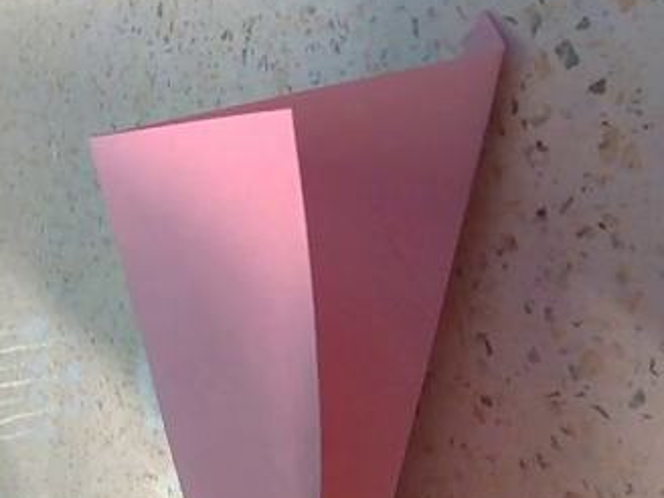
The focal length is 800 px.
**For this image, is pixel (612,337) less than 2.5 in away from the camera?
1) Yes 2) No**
2

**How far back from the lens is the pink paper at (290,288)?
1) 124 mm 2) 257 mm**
1

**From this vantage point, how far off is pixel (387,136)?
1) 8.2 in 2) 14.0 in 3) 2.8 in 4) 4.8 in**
4

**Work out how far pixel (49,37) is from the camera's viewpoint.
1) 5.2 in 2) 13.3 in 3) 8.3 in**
2

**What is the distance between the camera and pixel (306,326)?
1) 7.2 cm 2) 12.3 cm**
2

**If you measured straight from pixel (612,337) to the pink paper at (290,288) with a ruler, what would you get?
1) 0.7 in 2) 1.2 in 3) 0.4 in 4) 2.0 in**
4

